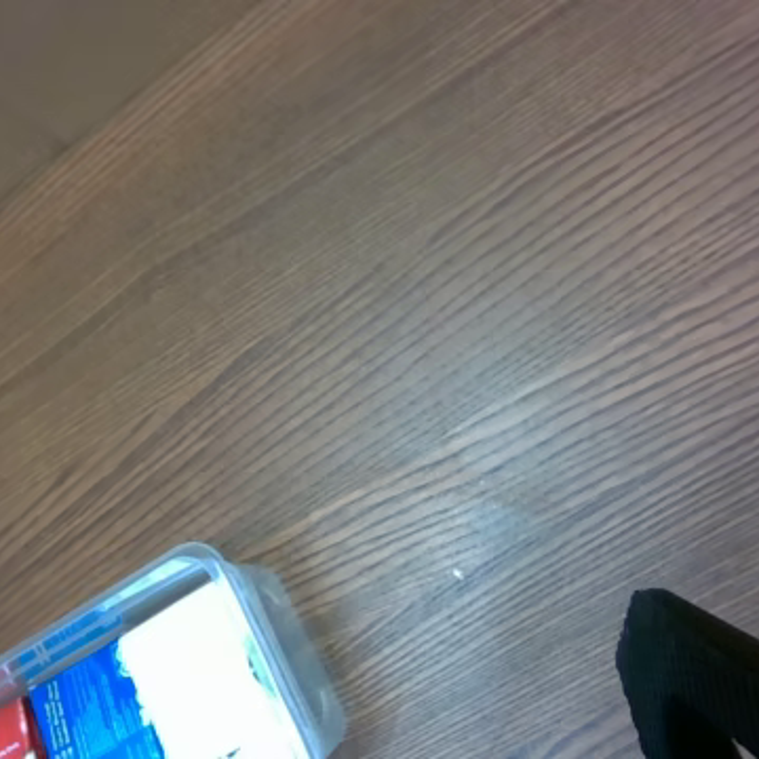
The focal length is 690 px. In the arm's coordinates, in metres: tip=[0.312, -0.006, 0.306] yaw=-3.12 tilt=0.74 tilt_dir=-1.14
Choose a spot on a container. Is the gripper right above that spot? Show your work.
Container: at (283, 660)
Where the gripper would land: (479, 565)
Offset right in the picture ≈ -0.107 m
Offset up in the picture ≈ -0.054 m
Picture right, in the arm's axes = (cos(yaw), sin(yaw)) = (cos(-3.12), sin(-3.12)) = (-1.000, -0.022)
Picture up, in the arm's axes = (-sin(yaw), cos(yaw)) = (0.022, -1.000)
Move = offset right · picture right + offset up · picture up = -0.107 · (-1.000, -0.022) + (-0.054) · (0.022, -1.000) = (0.106, 0.056) m
Goal = tip + move = (0.312, -0.006) + (0.106, 0.056) = (0.418, 0.050) m
Length of the move = √(0.106² + 0.056²) = 0.120 m
Lined up (within 0.02 m)? 0.120 ≥ 0.02, so no
